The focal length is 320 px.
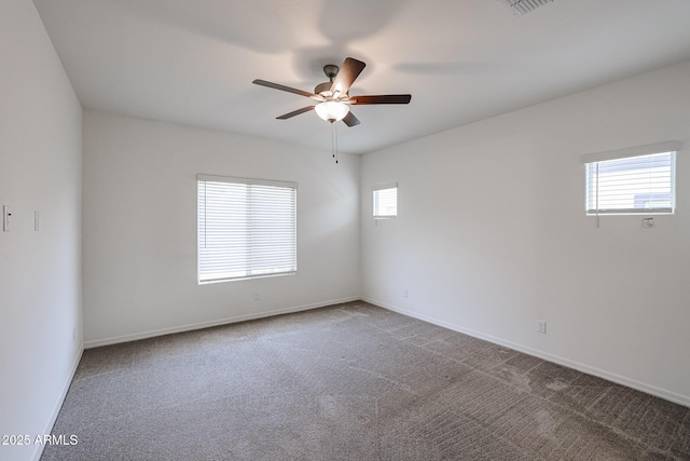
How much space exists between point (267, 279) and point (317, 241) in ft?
3.37

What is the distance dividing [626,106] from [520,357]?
2574 mm

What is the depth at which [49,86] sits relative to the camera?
2.24m

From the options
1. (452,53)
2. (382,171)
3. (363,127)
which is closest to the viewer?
(452,53)

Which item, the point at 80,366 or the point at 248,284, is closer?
the point at 80,366

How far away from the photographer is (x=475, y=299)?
3957 millimetres

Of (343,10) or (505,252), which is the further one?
(505,252)

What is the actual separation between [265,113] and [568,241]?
351 centimetres

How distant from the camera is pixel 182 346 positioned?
3641 millimetres

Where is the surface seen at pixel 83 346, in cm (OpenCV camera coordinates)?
(-290, 128, 350)

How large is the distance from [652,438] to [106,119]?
5.69 m

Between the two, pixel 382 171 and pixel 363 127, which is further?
pixel 382 171

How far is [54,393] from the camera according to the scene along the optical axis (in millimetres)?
2293

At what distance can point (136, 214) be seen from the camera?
3.81 m

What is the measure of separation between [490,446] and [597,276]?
1.95 m

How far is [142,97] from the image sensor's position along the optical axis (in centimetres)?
321

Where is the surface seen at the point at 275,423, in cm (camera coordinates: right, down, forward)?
(-49, 137, 224)

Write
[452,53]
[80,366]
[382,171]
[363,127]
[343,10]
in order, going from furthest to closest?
[382,171]
[363,127]
[80,366]
[452,53]
[343,10]

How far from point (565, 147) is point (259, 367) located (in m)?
3.74

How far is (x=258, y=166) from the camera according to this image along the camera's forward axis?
467 cm

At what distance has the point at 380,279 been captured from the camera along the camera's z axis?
541cm

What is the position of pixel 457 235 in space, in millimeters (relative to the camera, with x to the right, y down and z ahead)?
(1494, 71, 4180)

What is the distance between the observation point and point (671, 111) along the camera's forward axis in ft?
8.35
